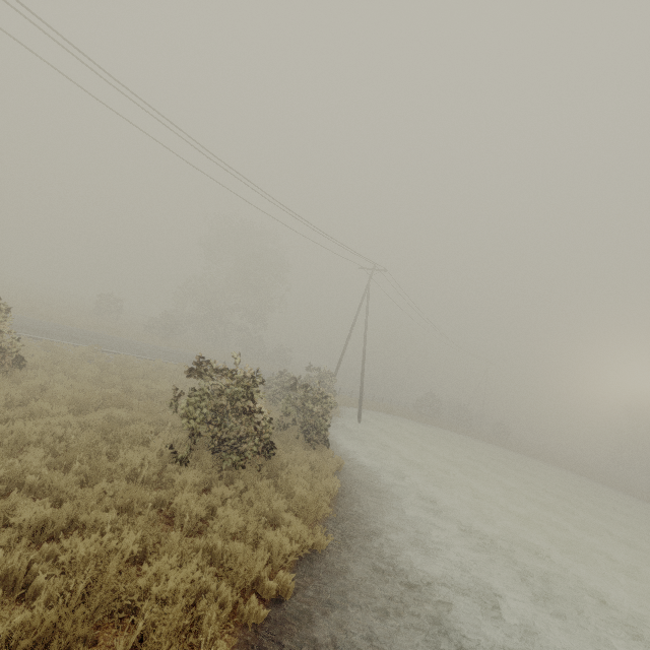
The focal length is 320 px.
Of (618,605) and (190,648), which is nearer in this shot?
(190,648)

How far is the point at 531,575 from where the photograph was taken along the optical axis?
909 centimetres

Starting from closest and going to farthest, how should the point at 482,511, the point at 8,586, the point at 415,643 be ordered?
the point at 8,586 < the point at 415,643 < the point at 482,511

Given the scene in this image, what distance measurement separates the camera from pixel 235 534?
6352 millimetres

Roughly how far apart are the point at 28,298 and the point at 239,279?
2093 cm

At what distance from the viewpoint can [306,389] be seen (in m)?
13.4

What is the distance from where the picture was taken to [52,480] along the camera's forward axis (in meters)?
5.73

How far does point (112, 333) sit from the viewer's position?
1059 inches

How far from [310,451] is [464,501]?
7446mm

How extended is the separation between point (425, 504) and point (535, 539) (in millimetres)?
4680

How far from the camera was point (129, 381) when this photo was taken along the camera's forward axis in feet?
41.3

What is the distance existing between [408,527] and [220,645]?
6810 mm

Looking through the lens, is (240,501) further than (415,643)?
Yes

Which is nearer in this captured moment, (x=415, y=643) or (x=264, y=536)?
(x=415, y=643)

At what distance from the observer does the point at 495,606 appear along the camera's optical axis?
6.98 meters

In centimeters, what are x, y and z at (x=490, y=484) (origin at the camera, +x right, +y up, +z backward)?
(959, -930, -1889)

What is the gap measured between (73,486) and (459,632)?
23.9 feet

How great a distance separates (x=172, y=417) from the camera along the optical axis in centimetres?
1047

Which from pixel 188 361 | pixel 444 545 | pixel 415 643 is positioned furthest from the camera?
pixel 188 361

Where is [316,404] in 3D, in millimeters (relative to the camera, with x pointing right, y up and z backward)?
(-356, -3291, -13414)

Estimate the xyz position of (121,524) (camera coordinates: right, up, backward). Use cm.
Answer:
(-315, -308, -502)

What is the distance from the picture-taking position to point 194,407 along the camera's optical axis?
784 centimetres
